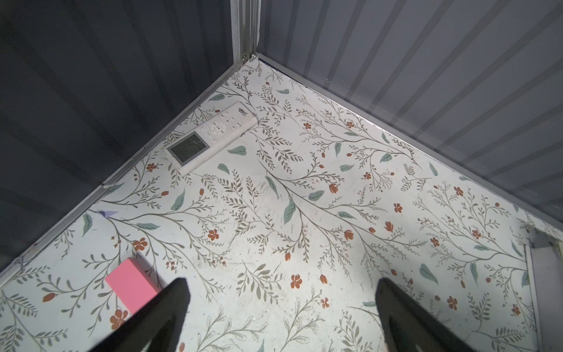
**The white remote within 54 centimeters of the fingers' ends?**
yes

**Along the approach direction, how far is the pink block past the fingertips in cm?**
8.7 centimeters

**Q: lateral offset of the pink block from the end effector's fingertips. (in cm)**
17.5 centimeters to the left

